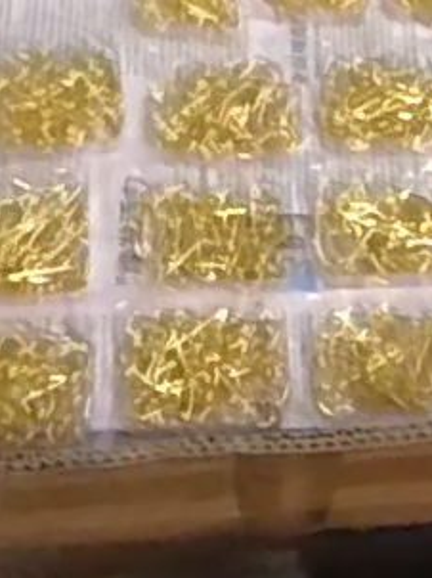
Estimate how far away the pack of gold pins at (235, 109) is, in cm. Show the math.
Endpoints: (151, 117), (296, 101)
True size ≈ 7.0 cm
Apparent size = sqrt((296 - 151)^2 + (117 - 101)^2) = 146 px
Focal length ≈ 1090 px
Distance from the camera = focal length * true size / apparent size = 1090 * 7.0 / 146 = 52.3 cm
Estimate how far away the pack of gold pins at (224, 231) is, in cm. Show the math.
Endpoints: (121, 229), (304, 246)
True size ≈ 8.5 cm
Apparent size = sqrt((304 - 121)^2 + (246 - 229)^2) = 184 px
Distance from the camera = focal length * true size / apparent size = 1090 * 8.5 / 184 = 50.4 cm
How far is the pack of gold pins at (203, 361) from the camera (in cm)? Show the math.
Endpoints: (121, 367), (286, 367)
True size ≈ 7.1 cm
Apparent size = 286 - 121 = 165 px
Distance from the camera = focal length * true size / apparent size = 1090 * 7.1 / 165 = 46.9 cm
